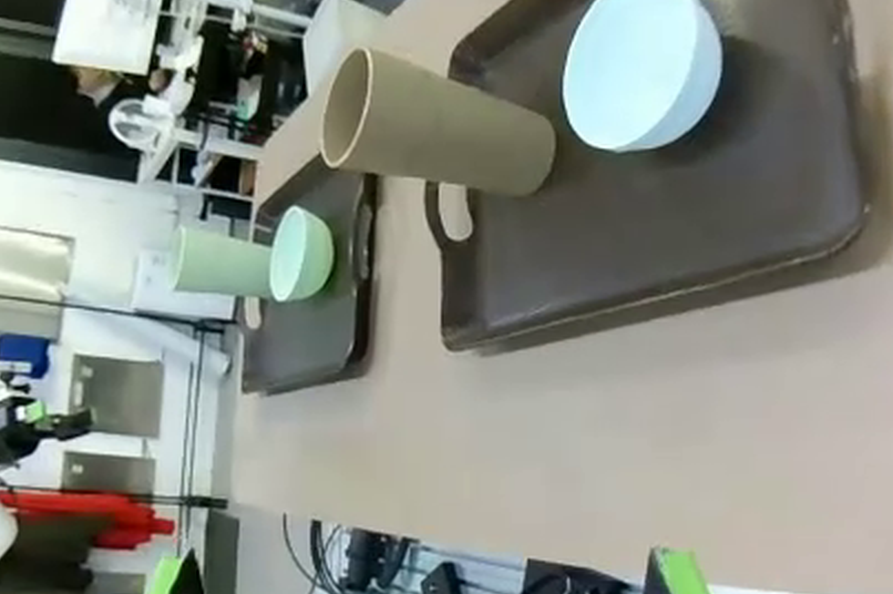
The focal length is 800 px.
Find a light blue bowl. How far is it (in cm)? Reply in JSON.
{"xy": [648, 47], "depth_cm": 43.6}
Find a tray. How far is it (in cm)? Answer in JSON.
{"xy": [701, 220], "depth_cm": 45.7}
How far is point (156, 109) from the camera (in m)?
3.098
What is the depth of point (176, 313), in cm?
431.6
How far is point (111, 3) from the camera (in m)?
2.908
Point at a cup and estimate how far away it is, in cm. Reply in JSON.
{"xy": [399, 120], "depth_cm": 51.8}
